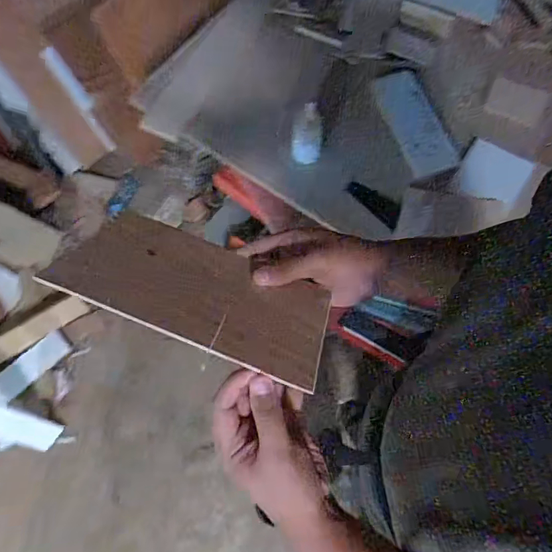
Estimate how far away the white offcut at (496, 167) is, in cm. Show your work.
Opposite edges: (463, 161), (522, 189)
Actual size ≈ 14.5 cm
Size in pixels = sqrt((522 - 463)^2 + (189 - 161)^2) = 65 px
Focal length ≈ 440 px
Depth = focal length * actual size / size in pixels = 440 * 14.5 / 65 = 98.2 cm
